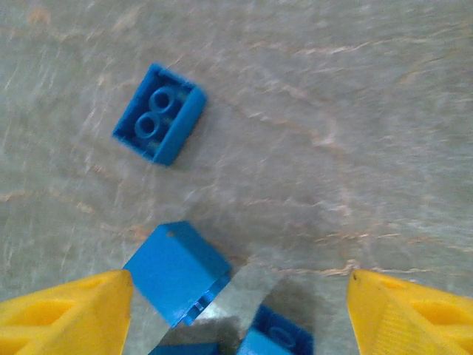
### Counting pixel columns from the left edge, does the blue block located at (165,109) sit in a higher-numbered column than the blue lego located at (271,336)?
no

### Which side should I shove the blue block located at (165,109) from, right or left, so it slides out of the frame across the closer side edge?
right

